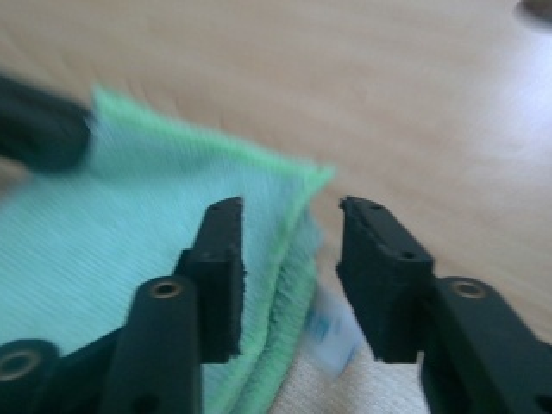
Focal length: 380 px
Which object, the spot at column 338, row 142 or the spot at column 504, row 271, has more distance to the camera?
the spot at column 338, row 142
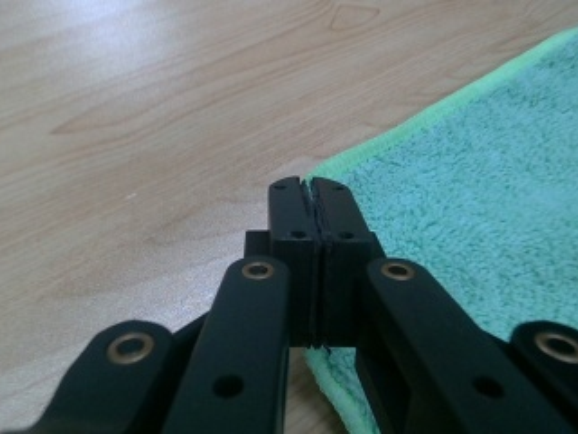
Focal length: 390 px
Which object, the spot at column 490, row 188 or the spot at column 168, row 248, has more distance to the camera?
the spot at column 490, row 188
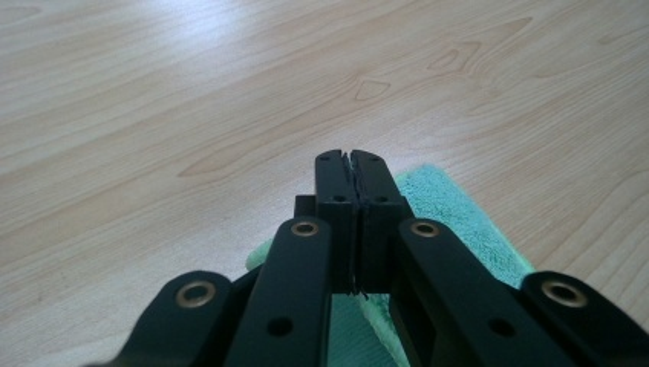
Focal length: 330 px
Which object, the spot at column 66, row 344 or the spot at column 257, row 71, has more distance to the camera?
the spot at column 257, row 71
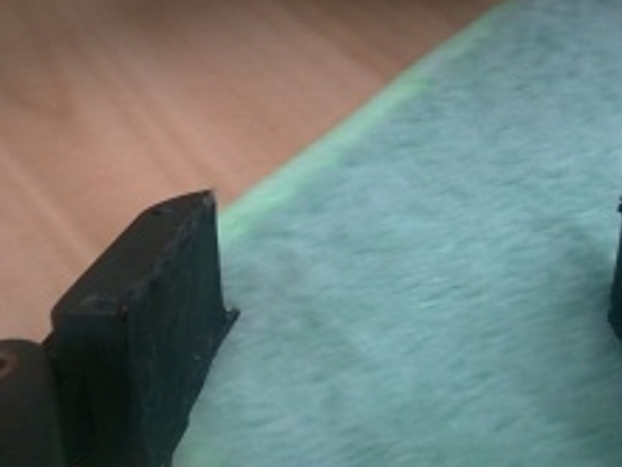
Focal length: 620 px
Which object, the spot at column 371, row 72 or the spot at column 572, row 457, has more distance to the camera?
the spot at column 371, row 72
